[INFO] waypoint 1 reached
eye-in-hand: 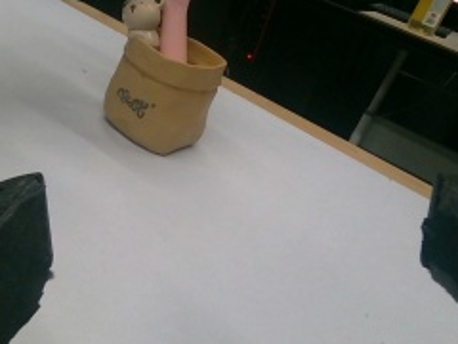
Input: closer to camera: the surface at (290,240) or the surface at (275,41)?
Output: The surface at (290,240).
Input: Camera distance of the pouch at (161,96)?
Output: 30 cm.
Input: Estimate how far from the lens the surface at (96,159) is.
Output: 29 cm.
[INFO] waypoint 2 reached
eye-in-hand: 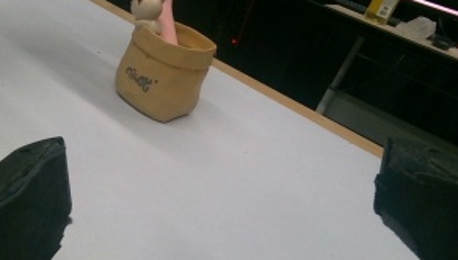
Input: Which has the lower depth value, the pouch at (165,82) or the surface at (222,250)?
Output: The surface at (222,250).
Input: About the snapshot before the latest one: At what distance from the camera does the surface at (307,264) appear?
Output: 27 cm.
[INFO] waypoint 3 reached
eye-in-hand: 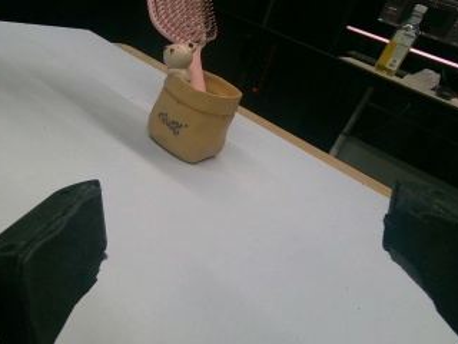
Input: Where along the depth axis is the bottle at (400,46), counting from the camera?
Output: 117 cm.
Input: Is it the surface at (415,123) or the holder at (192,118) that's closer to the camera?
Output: The holder at (192,118).
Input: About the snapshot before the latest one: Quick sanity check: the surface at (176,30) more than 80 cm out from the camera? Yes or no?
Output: No.
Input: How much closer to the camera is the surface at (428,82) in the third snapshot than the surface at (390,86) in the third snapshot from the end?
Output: 50 cm.
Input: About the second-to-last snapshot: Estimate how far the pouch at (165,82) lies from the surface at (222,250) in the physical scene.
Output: 15 cm.
